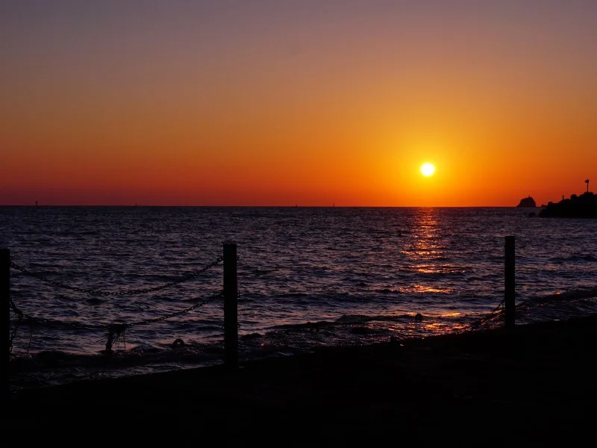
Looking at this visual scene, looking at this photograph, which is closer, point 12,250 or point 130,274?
point 130,274

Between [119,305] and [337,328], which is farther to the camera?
[119,305]

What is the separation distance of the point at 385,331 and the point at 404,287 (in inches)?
539

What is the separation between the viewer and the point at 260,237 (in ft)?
255

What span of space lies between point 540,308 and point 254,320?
8.58 meters

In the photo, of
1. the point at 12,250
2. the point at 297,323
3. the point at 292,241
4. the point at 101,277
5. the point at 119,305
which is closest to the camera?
the point at 297,323

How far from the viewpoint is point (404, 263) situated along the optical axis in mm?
43156

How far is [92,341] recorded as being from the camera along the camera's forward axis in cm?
1555

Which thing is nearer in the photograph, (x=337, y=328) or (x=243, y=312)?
(x=337, y=328)

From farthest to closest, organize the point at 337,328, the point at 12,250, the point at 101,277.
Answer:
the point at 12,250 > the point at 101,277 > the point at 337,328

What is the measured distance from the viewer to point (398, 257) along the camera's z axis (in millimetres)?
49094

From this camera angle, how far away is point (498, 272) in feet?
119

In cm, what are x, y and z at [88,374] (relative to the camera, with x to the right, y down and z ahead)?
(-377, 270, 1128)

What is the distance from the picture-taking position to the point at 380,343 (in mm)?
11164

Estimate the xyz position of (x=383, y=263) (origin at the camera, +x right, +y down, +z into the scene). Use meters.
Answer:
(5.84, 2.70, 43.28)

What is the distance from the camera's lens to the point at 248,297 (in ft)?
80.9

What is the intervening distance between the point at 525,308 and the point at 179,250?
136 feet

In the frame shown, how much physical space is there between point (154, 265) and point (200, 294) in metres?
17.6

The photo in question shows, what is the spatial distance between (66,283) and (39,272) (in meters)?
6.07

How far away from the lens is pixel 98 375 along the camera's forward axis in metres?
11.0

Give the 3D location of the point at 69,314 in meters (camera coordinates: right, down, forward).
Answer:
(-7.28, 2.88, 19.92)

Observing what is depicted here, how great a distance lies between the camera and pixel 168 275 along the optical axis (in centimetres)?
3550

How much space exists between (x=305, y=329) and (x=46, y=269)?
91.1 ft
